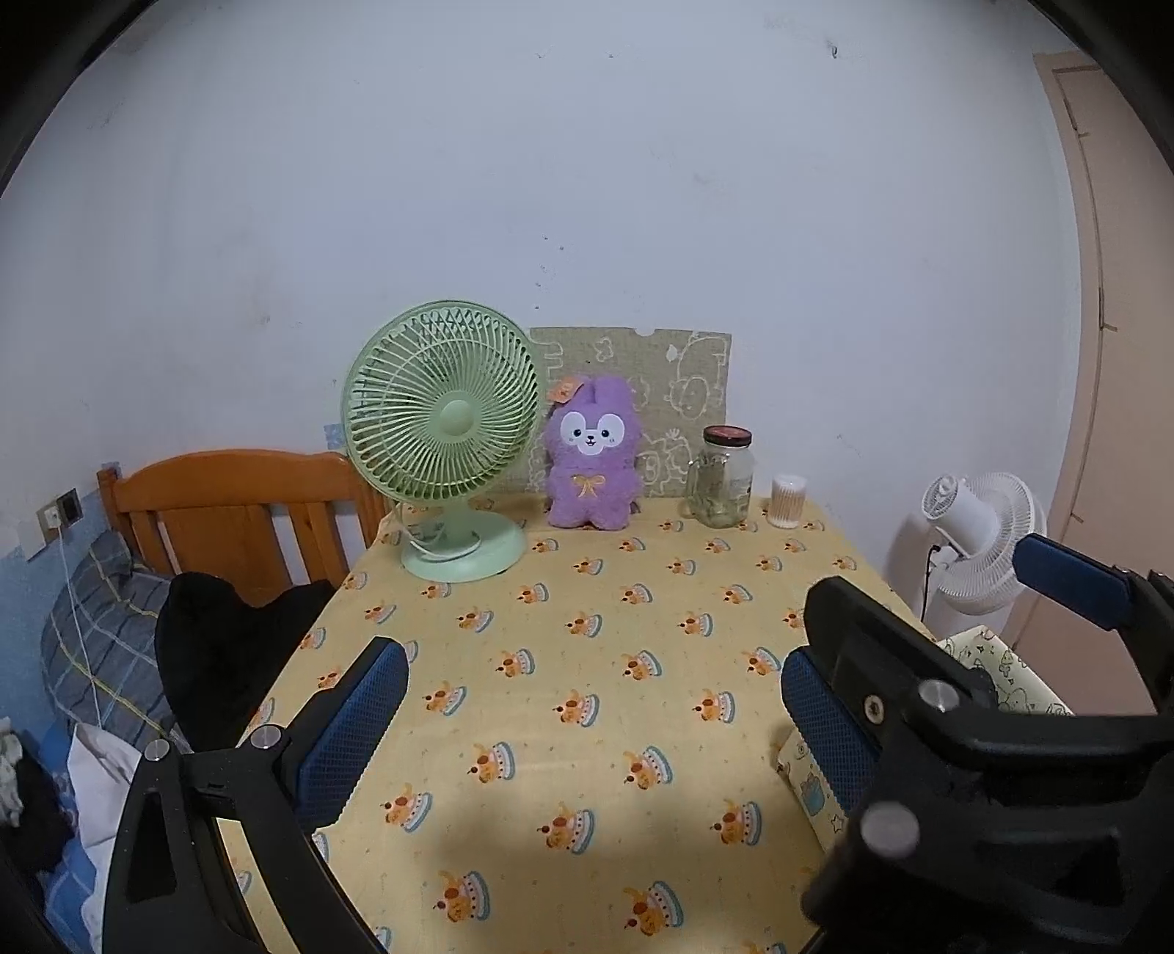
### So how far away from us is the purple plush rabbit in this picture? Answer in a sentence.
I'd estimate 0.623 m.

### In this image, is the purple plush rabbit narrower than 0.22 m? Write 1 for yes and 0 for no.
1

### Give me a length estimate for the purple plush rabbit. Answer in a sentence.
I make the purple plush rabbit about 0.217 m.

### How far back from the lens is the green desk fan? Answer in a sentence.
It's about 0.397 m away.

